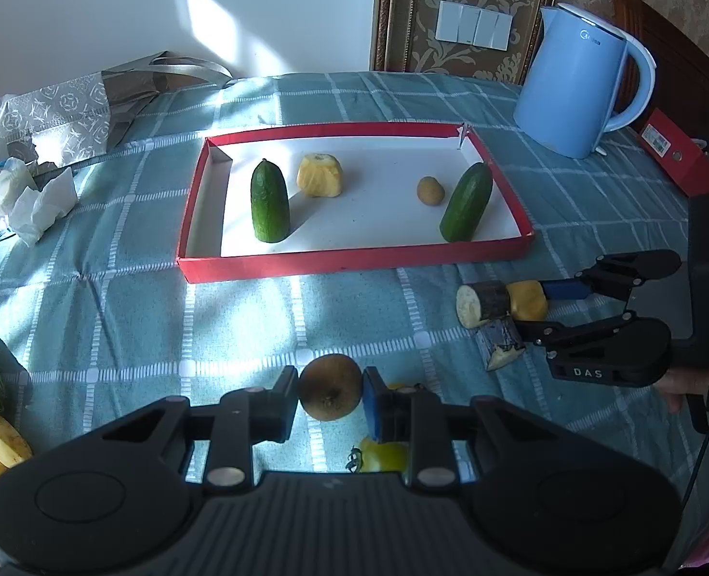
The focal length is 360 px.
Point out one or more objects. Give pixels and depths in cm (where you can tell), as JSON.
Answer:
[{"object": "red box", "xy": [676, 150]}, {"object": "blue kettle", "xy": [580, 77], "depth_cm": 37.5}, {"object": "red tray", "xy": [343, 263], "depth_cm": 28.8}, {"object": "small kiwi", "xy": [430, 191], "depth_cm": 34.0}, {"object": "brown kiwi", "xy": [330, 387], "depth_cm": 13.7}]

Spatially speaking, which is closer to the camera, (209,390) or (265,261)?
(209,390)

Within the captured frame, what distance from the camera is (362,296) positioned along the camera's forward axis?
291mm

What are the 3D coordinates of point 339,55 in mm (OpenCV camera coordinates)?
(-26, -504, 664)

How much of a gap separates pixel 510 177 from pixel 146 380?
0.45m

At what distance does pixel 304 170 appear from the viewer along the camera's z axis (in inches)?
12.98

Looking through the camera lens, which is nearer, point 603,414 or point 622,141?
point 603,414

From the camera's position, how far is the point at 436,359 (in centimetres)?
26.5

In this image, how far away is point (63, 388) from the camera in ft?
0.70

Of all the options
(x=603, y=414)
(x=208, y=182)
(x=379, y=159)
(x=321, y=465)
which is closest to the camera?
(x=321, y=465)

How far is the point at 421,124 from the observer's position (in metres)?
0.40

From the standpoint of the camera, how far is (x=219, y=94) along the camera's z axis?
480mm

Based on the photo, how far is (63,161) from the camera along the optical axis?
34.8cm

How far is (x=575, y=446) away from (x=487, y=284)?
218mm

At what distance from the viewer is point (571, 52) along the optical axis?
1.168 feet

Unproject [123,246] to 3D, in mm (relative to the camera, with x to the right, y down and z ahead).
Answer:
(-226, -41, 299)

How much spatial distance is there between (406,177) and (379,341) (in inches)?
7.71

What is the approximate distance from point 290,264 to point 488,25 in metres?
0.68
